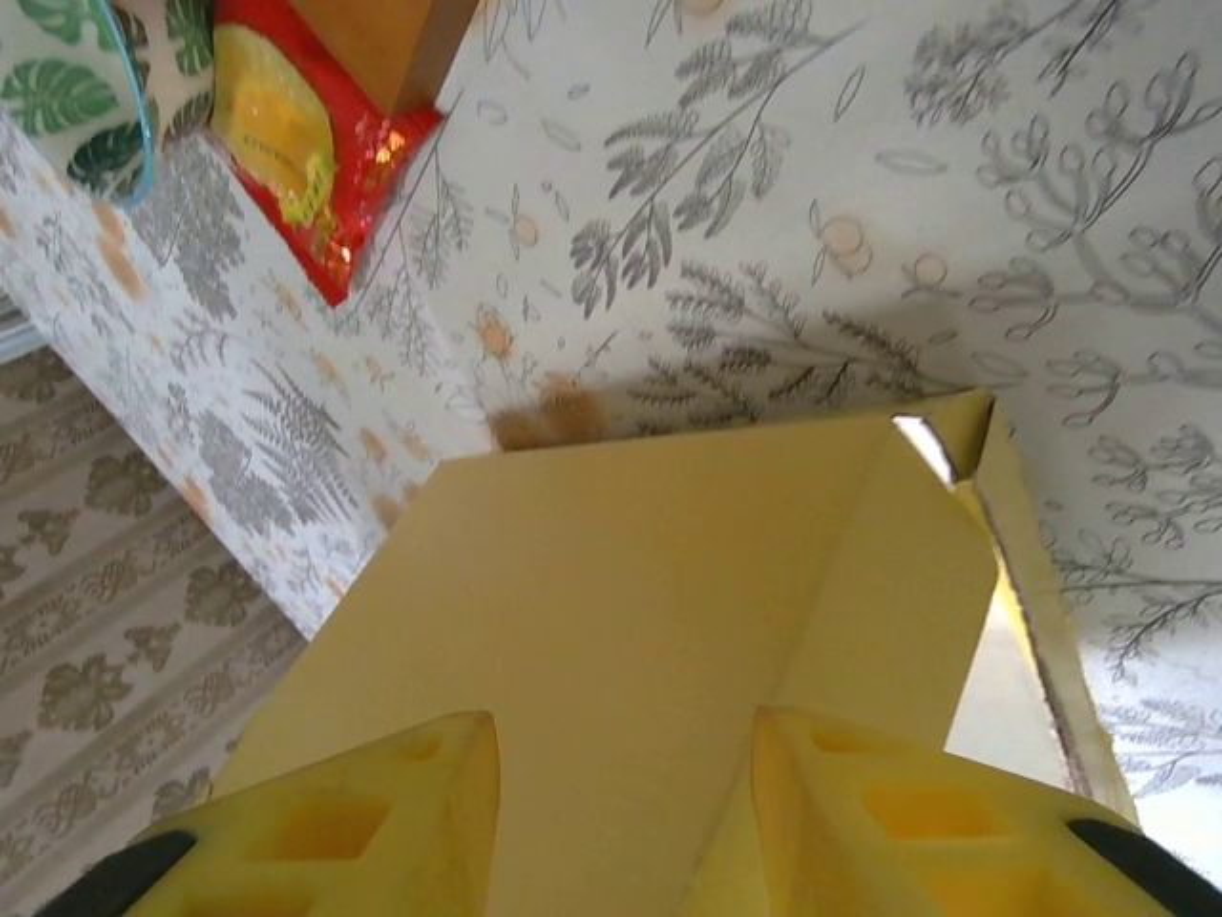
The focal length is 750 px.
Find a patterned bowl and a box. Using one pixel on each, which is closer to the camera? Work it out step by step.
Patterned bowl: at (104, 85), depth ≈ 27.5 cm
Box: at (617, 597), depth ≈ 15.7 cm
Comparison: 15.7 < 27.5
Closer to the camera: box
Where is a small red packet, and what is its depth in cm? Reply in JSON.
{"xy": [319, 157], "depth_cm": 23.8}
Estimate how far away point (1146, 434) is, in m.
0.151
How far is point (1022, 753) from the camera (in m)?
0.221
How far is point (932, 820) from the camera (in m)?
0.072
